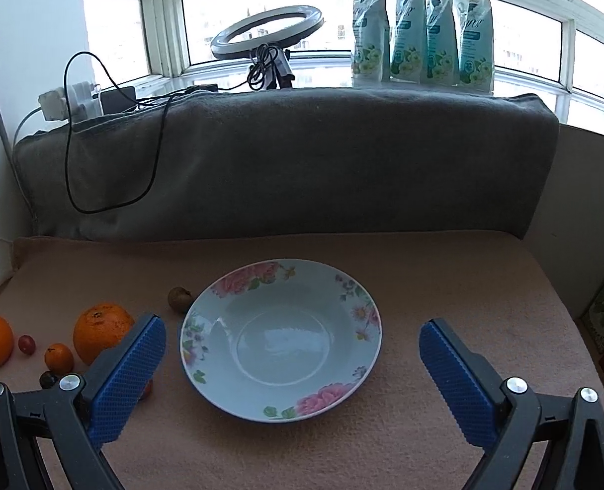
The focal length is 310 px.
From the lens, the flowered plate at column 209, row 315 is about 28.5 centimeters away.
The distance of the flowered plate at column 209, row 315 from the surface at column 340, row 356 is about 13.0 centimeters.
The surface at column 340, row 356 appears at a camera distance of 25.1 centimeters.
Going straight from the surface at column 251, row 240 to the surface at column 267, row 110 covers 16.5 centimeters.
